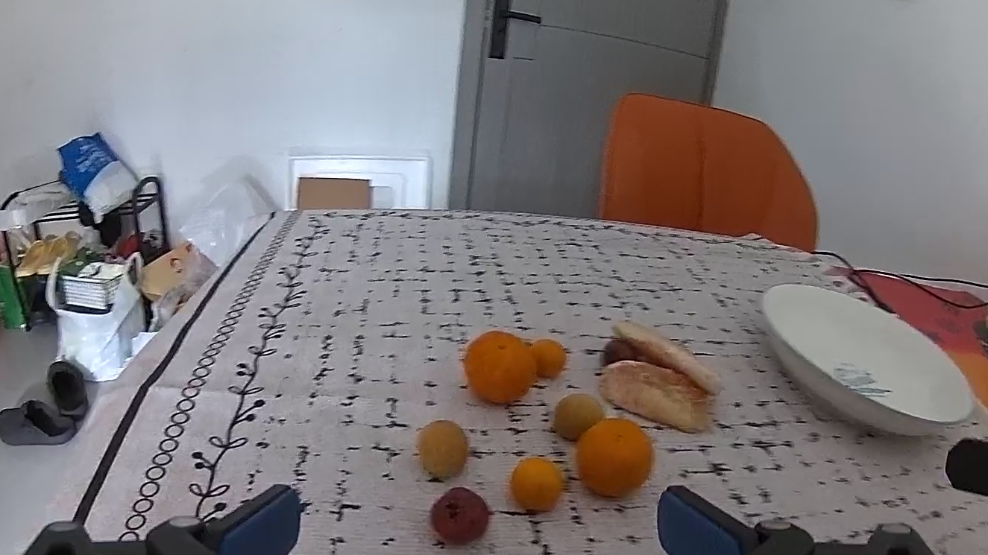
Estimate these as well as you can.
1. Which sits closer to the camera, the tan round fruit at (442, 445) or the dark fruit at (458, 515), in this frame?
The dark fruit is in front.
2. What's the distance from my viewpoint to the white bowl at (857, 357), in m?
Looks like 0.410 m.
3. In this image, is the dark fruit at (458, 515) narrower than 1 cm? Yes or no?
No.
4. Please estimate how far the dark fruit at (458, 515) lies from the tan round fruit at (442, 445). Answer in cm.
Close to 4.5 cm.
